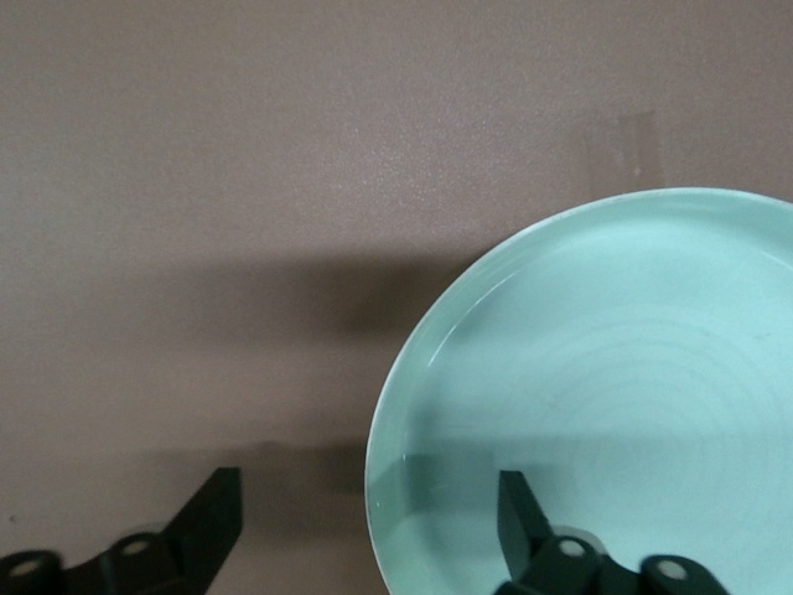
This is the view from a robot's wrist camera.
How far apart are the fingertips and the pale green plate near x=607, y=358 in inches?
3.6 inches

